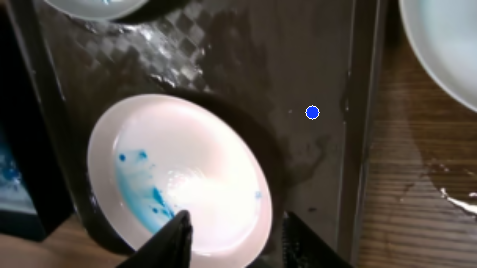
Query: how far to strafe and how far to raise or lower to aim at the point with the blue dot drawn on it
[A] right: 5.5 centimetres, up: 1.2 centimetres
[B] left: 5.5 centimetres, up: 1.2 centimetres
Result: A
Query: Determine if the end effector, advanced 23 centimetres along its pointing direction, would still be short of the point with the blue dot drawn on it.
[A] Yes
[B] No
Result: B
